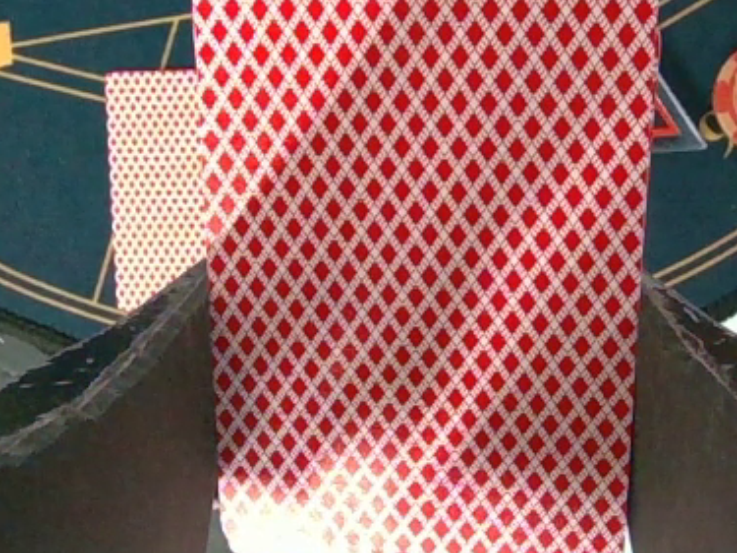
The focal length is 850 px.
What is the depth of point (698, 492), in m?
0.09
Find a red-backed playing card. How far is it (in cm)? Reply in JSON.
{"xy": [152, 95], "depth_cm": 30.6}
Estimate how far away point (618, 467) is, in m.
0.12
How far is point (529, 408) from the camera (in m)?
0.12
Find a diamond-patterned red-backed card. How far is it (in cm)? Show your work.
Pixel: (429, 93)
Edges: (211, 279), (639, 279)
Size in pixels = 639 - 211 = 428 px
True size ≈ 6.1 cm
Depth = focal length × true size / size in pixels = 850 × 6.1 / 428 = 12.1 cm
